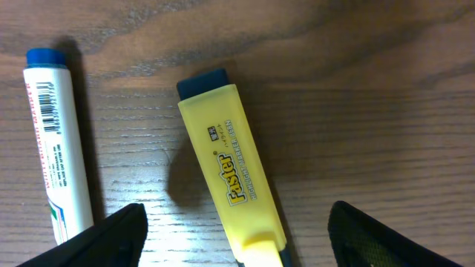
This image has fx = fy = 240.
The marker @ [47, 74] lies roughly 0.098 metres from the fingertips.
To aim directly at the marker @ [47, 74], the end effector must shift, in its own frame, up.
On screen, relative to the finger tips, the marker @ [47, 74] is higher.
